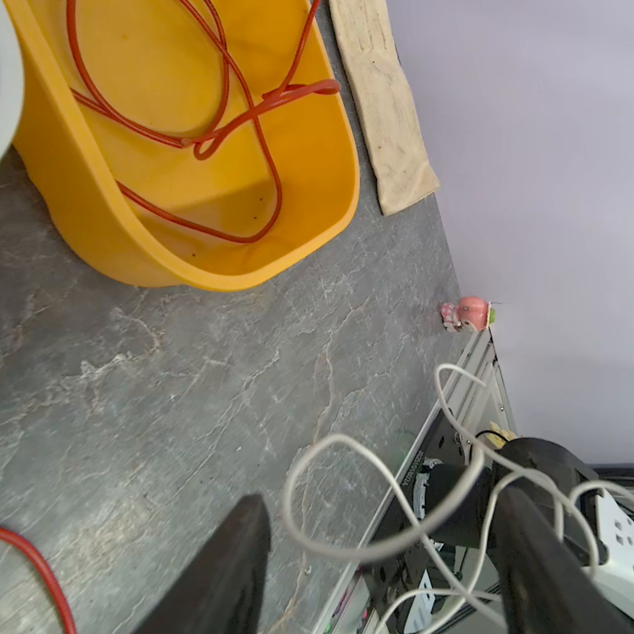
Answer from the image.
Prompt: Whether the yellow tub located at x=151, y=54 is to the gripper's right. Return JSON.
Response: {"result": false}

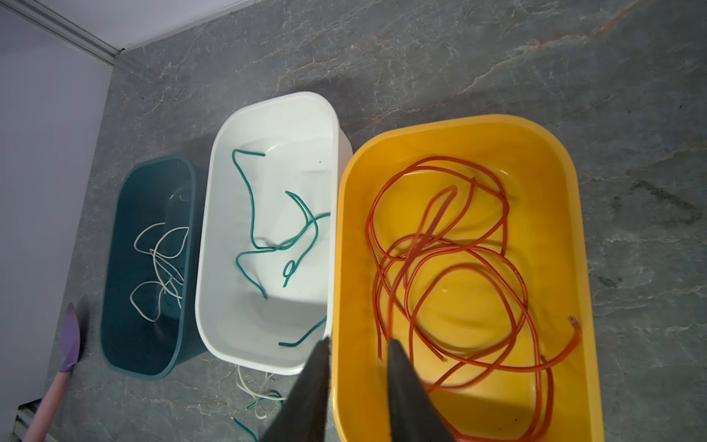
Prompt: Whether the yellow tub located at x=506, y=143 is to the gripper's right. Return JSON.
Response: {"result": true}

